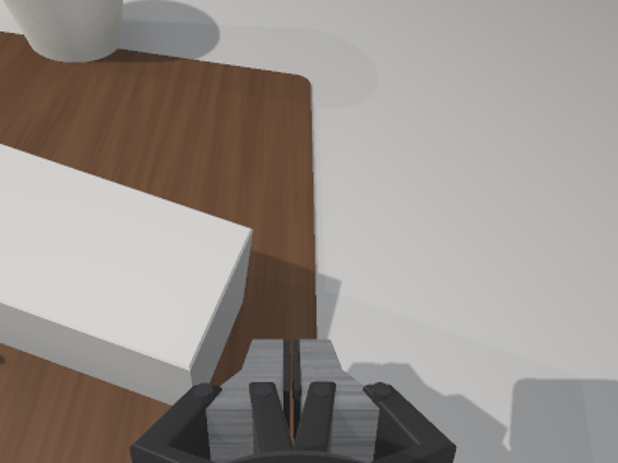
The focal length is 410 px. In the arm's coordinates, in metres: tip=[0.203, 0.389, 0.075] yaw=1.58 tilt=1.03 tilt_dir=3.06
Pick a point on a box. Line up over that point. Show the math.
Box: at (75, 270)
Going straight down, the gripper lands at: (270, 405)
Offset right in the picture ≈ -0.070 m
Offset up in the picture ≈ 0.026 m
Picture right, in the arm's axes = (cos(yaw), sin(yaw)) = (cos(1.58), sin(1.58)) = (-0.009, 1.000)
Picture up, in the arm's axes = (-sin(yaw), cos(yaw)) = (-1.000, -0.009)
Move = offset right × picture right + offset up × picture up = -0.070 × (-0.009, 1.000) + 0.026 × (-1.000, -0.009) = (-0.025, -0.070) m
Goal = tip + move = (0.203, 0.389) + (-0.025, -0.070) = (0.178, 0.319) m
Distance to move = √((-0.025)² + (-0.070)²) = 0.074 m
Already lined up (within 0.02 m)? 0.074 ≥ 0.02, so no
